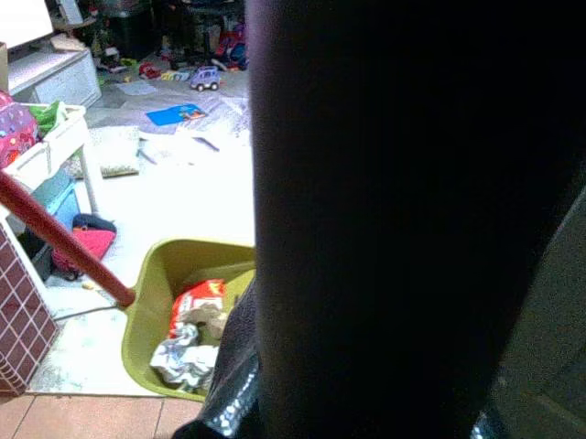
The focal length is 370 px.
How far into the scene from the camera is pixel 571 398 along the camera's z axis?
2.305 feet

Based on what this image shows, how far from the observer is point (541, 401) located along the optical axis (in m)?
0.744

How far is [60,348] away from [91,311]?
121mm

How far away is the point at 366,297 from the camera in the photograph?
60 millimetres

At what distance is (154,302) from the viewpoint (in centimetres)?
58.3

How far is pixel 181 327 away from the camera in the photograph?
604 millimetres

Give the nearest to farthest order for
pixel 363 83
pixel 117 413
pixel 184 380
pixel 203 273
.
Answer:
pixel 363 83 → pixel 184 380 → pixel 203 273 → pixel 117 413

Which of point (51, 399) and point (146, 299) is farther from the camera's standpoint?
point (51, 399)

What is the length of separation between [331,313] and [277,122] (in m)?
0.033

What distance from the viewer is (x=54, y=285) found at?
1.122m

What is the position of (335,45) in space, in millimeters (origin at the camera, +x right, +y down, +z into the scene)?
(6, -23, 50)

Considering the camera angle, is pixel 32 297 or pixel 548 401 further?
pixel 32 297

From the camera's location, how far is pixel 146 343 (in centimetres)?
54.9

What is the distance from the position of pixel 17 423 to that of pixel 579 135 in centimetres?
111.0

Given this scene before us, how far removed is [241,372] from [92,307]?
1.169m

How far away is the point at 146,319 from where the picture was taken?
1.823 ft

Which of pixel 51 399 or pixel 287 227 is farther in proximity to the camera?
pixel 51 399

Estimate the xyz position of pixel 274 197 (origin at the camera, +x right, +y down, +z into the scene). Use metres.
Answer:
(-0.002, -0.003, 0.061)

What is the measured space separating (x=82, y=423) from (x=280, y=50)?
1.029 metres

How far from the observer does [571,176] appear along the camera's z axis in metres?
0.053

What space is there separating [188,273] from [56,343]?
0.594 meters

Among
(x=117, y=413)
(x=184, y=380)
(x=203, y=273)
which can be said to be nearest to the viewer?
(x=184, y=380)

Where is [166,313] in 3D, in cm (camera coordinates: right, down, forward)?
(-20.2, 16.0, 61.5)
